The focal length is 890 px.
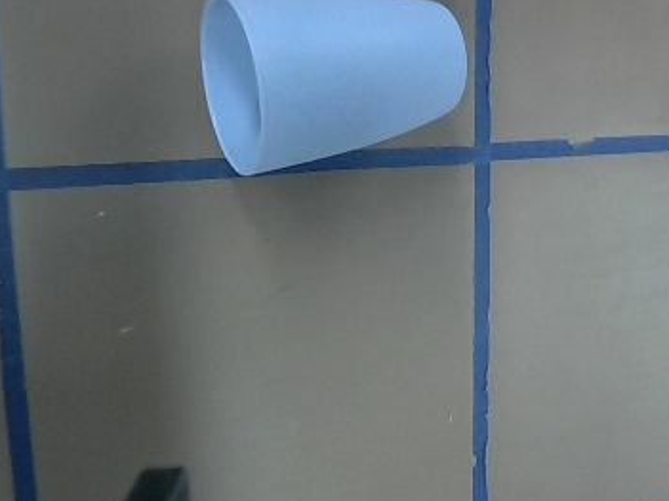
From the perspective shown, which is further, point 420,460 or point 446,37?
point 420,460

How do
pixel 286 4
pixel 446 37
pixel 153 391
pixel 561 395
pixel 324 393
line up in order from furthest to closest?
pixel 561 395
pixel 324 393
pixel 153 391
pixel 446 37
pixel 286 4

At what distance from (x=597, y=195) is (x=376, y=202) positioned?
134 millimetres

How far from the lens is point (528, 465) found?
1.692ft

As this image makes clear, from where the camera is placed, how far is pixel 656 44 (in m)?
0.492

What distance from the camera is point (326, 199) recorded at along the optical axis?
1.470 feet

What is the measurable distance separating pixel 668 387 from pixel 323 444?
224 millimetres

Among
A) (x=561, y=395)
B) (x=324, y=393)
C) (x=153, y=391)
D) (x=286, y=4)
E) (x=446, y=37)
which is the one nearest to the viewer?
(x=286, y=4)

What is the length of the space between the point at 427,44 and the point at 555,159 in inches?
5.14

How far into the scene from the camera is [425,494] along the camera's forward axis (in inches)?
19.54

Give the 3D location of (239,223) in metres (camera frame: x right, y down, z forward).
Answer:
(-0.046, -0.013, 0.436)

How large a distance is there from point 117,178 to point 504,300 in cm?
21.5

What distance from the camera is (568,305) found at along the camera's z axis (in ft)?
1.655

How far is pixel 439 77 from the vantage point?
39.3 centimetres

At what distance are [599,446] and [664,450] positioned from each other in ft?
0.166

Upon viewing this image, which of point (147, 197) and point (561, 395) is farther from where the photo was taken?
point (561, 395)

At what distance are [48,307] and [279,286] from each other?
0.108 m

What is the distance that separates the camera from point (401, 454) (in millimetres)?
487

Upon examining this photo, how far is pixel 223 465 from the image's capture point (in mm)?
455

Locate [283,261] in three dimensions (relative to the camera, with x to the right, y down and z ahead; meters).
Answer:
(-0.025, 0.006, 0.447)

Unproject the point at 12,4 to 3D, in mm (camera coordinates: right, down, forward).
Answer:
(-136, -104, 389)

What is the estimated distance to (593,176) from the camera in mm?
494

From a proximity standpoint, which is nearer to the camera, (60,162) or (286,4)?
(286,4)
